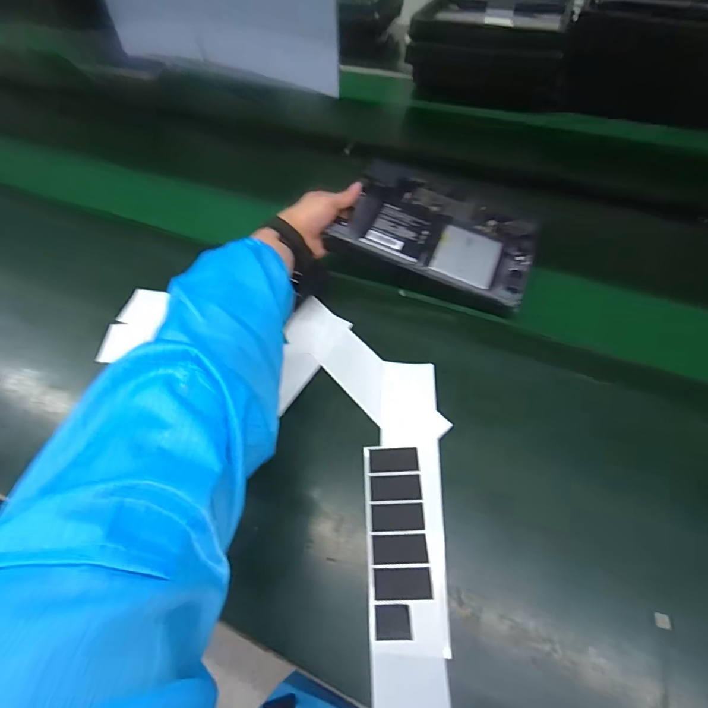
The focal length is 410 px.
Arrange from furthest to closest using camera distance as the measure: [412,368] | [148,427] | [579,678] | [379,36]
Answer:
[379,36] > [412,368] > [579,678] > [148,427]

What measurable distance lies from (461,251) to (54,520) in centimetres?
48.7

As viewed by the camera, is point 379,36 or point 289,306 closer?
point 289,306

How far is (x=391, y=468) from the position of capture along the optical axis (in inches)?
15.84

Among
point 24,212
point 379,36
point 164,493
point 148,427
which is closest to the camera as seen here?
point 164,493

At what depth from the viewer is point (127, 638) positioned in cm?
14.3

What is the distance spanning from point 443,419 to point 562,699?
0.233m

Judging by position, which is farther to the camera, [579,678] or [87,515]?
[579,678]

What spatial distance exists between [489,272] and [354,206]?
7.64 inches

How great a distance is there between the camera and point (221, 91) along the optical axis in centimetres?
105.0

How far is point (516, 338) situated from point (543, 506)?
18.1 centimetres

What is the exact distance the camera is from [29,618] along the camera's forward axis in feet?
0.437

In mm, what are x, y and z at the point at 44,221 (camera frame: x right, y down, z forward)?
(-582, -249, 768)

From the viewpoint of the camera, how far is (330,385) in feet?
1.504

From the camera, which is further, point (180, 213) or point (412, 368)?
point (180, 213)

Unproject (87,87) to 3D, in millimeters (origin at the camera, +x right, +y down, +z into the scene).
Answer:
(-705, -707, 1082)

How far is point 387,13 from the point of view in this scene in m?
0.993

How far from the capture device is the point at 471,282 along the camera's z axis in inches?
19.66

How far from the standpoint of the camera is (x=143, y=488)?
192mm

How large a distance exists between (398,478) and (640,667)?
0.743 ft

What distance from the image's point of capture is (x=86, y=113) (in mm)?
1103

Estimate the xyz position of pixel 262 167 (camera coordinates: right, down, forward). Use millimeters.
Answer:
(-258, -525, 1150)

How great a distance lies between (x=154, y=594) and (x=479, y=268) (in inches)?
18.46
